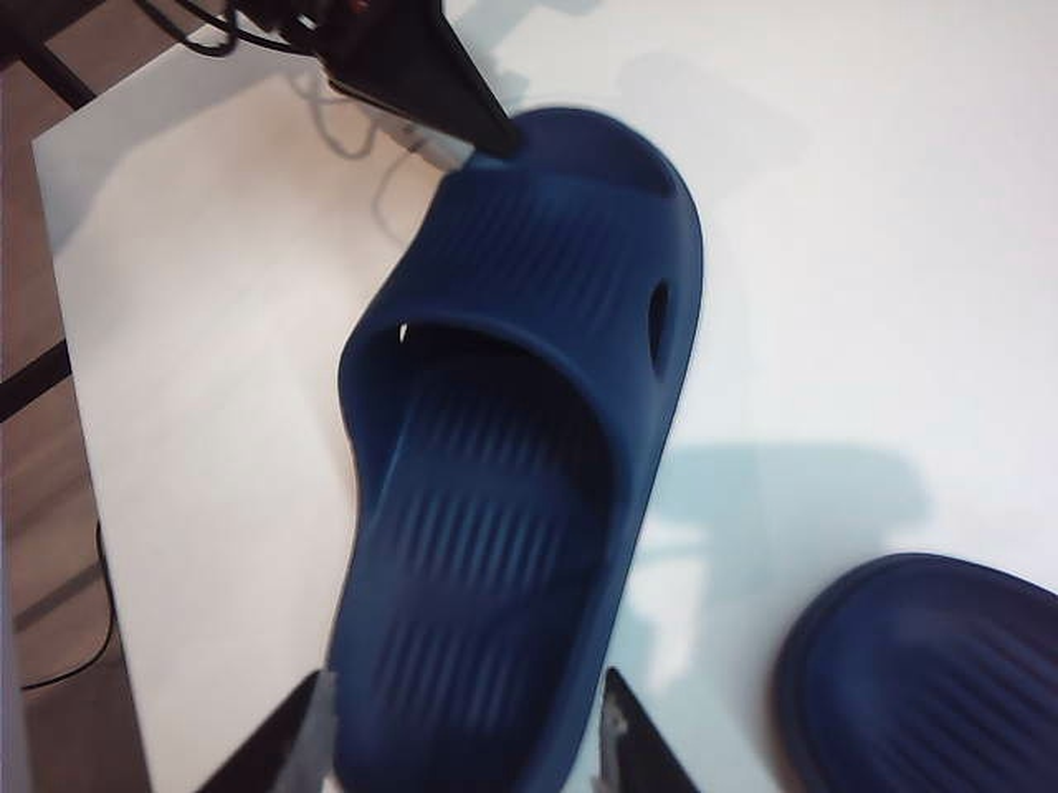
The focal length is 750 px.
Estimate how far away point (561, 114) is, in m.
0.325
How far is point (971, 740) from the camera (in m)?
0.193
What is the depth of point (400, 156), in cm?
39.5
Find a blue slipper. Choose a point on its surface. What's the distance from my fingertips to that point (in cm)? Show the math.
Where the fingertips would meet: pixel (468, 686), depth ≈ 9.6 cm
Blue slipper: pixel (501, 379), depth ≈ 28.4 cm
Ahead = object depth − fingertip depth = 28.4 − 9.6 = 18.8 cm
Right of the fingertips ≈ -0.5 cm
Down from the fingertips ≈ -4.3 cm
Total distance = √(ahead² + right² + down²) = √(18.8² + (-0.5)² + (-4.3)²) = 19.3 cm
